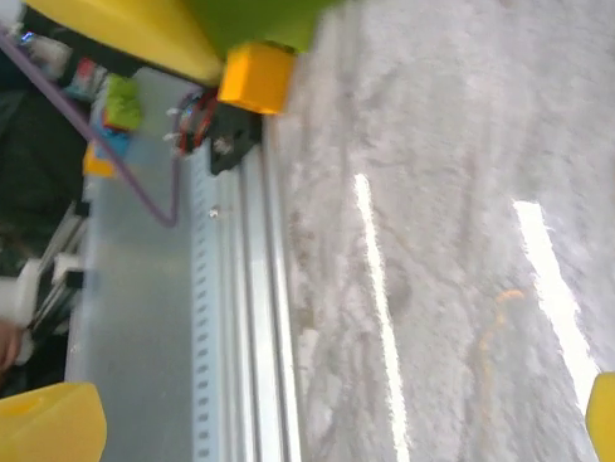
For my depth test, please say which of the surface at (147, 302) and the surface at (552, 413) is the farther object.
Probably the surface at (147, 302).
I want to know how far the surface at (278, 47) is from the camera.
Around 315 millimetres.
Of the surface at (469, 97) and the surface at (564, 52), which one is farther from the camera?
The surface at (469, 97) is farther.
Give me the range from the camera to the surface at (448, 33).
It's roughly 207 millimetres from the lens.
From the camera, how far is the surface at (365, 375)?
Roughly 218 millimetres from the viewpoint.
